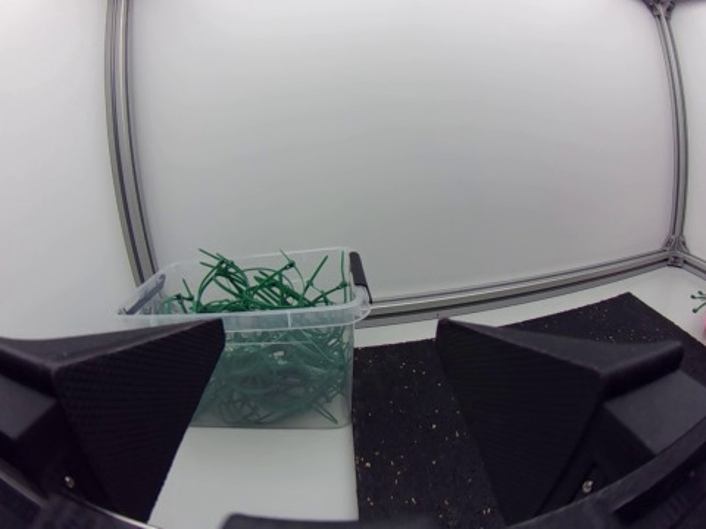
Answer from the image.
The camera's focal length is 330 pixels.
**Question:** Compute the depth of the spot at pixel (515, 282) in camera coordinates. (in centimetres)
**Answer:** 62.1

**Question:** Quick check: how far is the bin at pixel (264, 354) from the spot at pixel (515, 282) in centimetres?
**Answer:** 52.0

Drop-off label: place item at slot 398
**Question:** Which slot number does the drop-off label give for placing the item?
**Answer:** The label gives slot 398.

**Question:** Depth estimate for the bin at pixel (264, 354), please. (in centimetres)
**Answer:** 31.4

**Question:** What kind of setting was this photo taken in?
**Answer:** It was taken inside a white-walled enclosure with a metal frame.

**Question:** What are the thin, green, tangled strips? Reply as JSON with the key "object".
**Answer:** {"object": "cable ties"}

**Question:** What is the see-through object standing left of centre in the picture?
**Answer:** It is a clear plastic container.

**Question:** need distance the spot at pixel (537, 96) to the spot at pixel (516, 216)
(in centimetres)
**Answer:** 24.6

